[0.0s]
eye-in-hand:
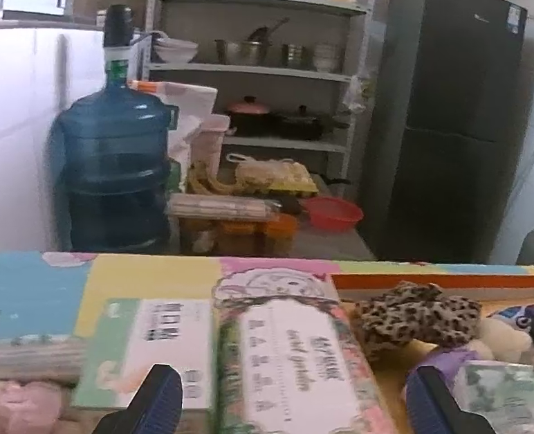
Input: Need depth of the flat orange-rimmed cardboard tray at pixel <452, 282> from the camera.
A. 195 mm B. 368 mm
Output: B. 368 mm
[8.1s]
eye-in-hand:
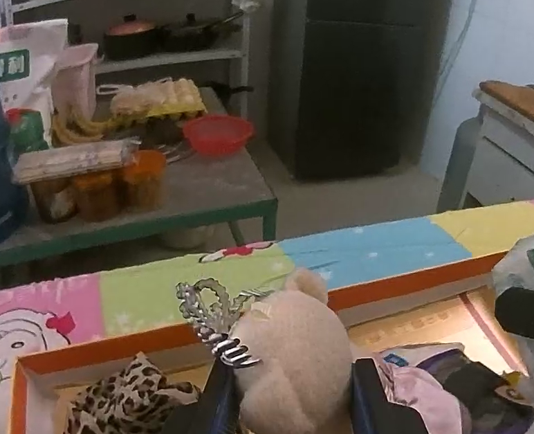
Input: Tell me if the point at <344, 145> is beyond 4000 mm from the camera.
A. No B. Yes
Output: A. No
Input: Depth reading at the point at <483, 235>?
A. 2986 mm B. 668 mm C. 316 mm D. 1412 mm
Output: C. 316 mm
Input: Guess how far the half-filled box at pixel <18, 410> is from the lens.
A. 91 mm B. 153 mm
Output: B. 153 mm
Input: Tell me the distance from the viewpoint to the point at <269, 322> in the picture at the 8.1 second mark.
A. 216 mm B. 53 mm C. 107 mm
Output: C. 107 mm
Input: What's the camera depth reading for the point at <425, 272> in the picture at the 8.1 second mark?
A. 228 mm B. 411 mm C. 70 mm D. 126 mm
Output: A. 228 mm
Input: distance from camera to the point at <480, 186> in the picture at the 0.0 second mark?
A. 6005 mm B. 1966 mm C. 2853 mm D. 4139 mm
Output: B. 1966 mm
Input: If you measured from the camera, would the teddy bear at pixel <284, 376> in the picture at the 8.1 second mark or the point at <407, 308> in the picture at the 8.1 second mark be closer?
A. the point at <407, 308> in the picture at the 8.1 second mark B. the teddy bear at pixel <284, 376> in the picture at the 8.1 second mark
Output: B. the teddy bear at pixel <284, 376> in the picture at the 8.1 second mark
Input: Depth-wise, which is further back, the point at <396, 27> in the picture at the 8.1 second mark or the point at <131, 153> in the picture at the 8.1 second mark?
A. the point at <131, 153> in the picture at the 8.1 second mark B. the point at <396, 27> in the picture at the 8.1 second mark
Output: B. the point at <396, 27> in the picture at the 8.1 second mark
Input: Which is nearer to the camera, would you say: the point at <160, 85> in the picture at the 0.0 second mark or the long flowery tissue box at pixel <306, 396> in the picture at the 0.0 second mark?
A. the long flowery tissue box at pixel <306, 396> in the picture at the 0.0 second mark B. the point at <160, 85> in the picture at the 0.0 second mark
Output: A. the long flowery tissue box at pixel <306, 396> in the picture at the 0.0 second mark
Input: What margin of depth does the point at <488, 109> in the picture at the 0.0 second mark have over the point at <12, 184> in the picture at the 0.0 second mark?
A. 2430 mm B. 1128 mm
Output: B. 1128 mm
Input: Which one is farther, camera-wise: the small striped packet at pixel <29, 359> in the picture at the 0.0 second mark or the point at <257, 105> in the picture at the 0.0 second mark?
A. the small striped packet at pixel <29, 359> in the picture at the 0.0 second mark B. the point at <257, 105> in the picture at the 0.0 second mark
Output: B. the point at <257, 105> in the picture at the 0.0 second mark
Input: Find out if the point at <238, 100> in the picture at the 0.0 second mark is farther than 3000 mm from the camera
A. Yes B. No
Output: B. No
